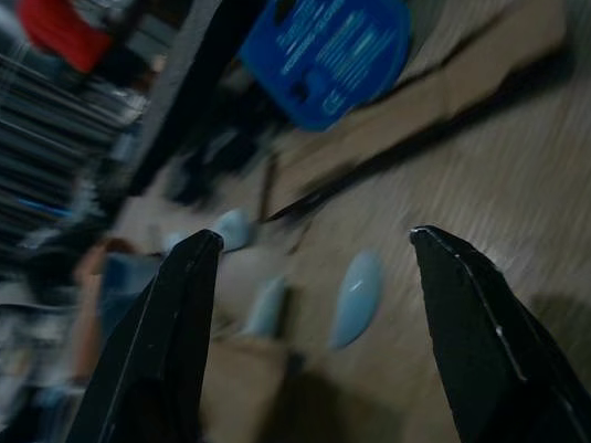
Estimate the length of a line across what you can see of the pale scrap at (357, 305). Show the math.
Real span ≈ 3.3 cm
Edge pixels: (350, 343), (368, 251)
Span in pixels = √((368 - 350)² + (343 - 251)²) = 94 px
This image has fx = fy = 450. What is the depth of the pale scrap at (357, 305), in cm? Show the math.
Distance from the camera = focal length · real span / span in pixels = 450 · 3.3 / 94 = 15.8 cm
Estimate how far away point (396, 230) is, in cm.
15.8
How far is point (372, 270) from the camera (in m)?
0.16
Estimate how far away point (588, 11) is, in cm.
12.5
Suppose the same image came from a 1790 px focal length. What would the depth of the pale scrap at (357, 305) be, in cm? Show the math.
Distance from the camera = focal length · real span / span in pixels = 1790 · 3.3 / 94 = 62.8 cm
